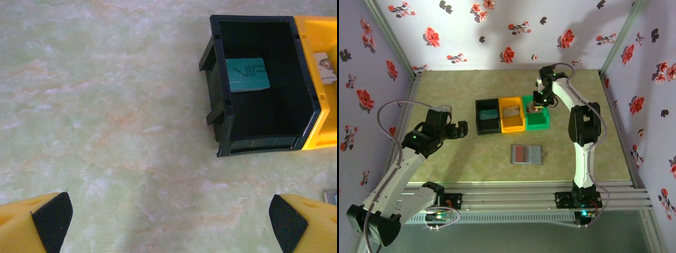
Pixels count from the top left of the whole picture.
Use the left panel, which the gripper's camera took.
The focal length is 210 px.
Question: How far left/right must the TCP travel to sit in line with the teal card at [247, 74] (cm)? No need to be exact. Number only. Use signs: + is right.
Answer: 12

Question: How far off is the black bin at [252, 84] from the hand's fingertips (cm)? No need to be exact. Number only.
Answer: 28

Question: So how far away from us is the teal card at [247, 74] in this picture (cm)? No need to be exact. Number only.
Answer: 33

